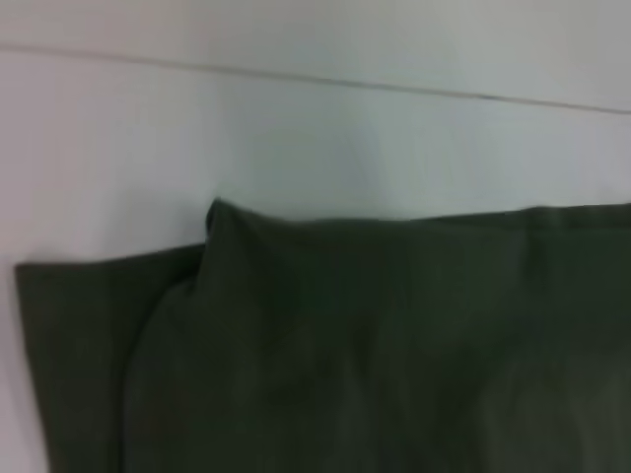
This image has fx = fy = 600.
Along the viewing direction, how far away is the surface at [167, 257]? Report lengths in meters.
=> ~0.287 metres
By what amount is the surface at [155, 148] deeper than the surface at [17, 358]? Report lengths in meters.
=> ~0.066 metres
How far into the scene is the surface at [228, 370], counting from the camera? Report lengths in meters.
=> ~0.257 metres
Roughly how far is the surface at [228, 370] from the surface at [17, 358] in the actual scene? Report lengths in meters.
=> ~0.086 metres
